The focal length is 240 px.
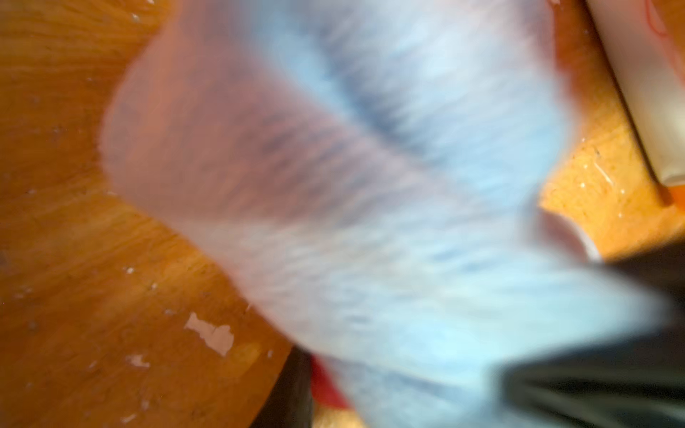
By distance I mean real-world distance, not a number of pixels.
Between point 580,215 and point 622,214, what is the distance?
3.7 cm

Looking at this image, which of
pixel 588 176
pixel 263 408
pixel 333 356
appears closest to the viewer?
pixel 263 408

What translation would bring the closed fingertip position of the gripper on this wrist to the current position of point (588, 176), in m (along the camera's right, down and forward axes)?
(0.147, -0.069, 0.049)

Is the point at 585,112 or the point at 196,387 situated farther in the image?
the point at 585,112

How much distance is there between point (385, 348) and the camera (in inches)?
3.20

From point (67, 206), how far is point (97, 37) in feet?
0.193

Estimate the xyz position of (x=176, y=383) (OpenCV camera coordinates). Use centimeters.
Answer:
(-6.1, 5.9, 8.7)

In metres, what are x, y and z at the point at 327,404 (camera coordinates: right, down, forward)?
(-0.006, 0.064, 0.083)

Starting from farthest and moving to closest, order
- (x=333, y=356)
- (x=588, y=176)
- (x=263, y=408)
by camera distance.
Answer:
(x=588, y=176) > (x=333, y=356) > (x=263, y=408)

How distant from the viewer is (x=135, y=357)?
84 mm

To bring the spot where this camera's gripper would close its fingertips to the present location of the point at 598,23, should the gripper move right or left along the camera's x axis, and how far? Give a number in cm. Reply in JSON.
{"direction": "right", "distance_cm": 16.5}

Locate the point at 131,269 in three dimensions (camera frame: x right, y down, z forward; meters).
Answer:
(-0.076, 0.020, 0.086)

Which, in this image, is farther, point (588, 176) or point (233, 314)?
point (588, 176)

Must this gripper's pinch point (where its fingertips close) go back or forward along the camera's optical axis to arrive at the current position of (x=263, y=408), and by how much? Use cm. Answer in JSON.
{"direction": "back", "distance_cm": 3.7}

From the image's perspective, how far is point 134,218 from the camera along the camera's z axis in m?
0.087

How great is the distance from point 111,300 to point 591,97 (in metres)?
0.264

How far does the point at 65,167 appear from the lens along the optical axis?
8.4 centimetres

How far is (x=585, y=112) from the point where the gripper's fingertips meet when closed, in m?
0.190

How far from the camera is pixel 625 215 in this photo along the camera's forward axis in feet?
0.493

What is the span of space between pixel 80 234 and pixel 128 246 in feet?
0.049

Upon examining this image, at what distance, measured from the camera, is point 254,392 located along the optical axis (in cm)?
9.2

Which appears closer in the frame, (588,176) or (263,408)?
(263,408)

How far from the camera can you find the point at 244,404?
91 mm

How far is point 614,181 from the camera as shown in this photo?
0.149m

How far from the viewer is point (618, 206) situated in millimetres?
149

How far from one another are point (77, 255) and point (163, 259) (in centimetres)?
2.6

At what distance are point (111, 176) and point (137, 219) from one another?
0.017 m
